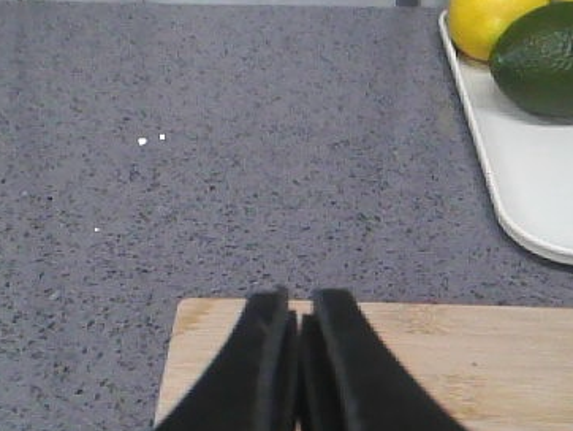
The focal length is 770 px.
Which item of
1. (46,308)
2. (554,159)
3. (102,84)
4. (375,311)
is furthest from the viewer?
(102,84)

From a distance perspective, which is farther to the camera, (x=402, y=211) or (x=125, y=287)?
(x=402, y=211)

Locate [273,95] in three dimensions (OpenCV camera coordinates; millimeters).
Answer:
(-8, -75, 483)

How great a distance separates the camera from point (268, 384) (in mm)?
92

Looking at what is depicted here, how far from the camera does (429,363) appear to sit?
0.300 m

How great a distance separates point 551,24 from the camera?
42.6 centimetres

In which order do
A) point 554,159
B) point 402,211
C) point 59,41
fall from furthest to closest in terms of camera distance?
point 59,41, point 554,159, point 402,211

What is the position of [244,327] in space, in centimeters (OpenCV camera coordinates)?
(-0.6, 1.6, 11.0)

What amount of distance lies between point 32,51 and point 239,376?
18.77 inches

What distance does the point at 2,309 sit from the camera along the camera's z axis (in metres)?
0.344

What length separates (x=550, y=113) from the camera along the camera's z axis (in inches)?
17.52

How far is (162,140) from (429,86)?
175 millimetres

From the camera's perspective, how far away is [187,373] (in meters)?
0.297

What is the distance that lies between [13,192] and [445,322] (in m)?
0.231

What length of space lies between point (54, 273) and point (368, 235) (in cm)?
14.8

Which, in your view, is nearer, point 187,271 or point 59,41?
point 187,271

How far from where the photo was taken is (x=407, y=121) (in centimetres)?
46.1

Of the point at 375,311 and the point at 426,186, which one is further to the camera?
the point at 426,186

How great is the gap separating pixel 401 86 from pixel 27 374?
0.944 ft

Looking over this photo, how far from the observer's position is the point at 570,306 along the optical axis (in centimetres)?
34.5

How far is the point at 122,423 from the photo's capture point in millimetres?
300

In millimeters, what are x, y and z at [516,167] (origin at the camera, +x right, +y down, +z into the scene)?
(126, -26, 421)

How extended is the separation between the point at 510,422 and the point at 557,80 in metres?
0.216
